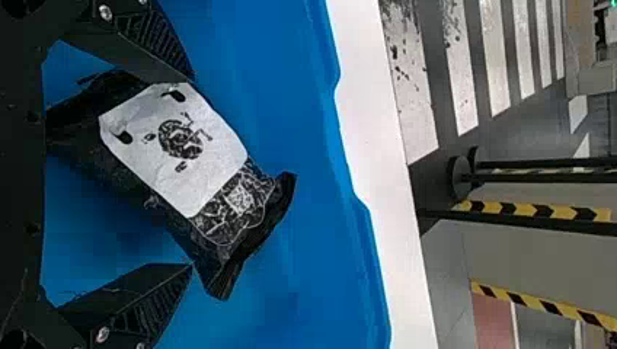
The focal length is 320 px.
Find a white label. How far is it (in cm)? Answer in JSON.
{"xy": [168, 135], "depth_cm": 15.9}
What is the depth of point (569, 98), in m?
5.204
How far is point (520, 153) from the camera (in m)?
3.319
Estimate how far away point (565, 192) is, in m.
2.021
